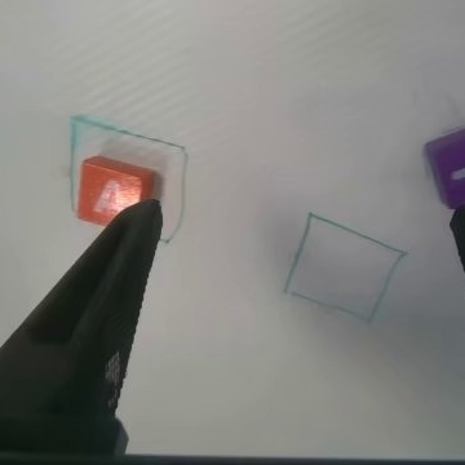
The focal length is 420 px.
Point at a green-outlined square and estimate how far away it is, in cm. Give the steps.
Pixel: (363, 314)
Edges: (297, 252), (387, 289)
Apparent span = √((387 − 297)² + (289 − 252)²) = 97 px
True span ≈ 5.1 cm
Depth = focal length × true span ÷ apparent span = 420 × 5.1 ÷ 97 = 22.1 cm
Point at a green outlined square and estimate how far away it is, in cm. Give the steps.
Pixel: (375, 279)
Edges: (296, 251), (387, 289)
Apparent span = √((387 − 296)² + (289 − 251)²) = 99 px
True span ≈ 5.2 cm
Depth = focal length × true span ÷ apparent span = 420 × 5.2 ÷ 99 = 22.1 cm
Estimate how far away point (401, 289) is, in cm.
21.9
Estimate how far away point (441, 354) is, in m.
0.231
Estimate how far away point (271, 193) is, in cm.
20.6
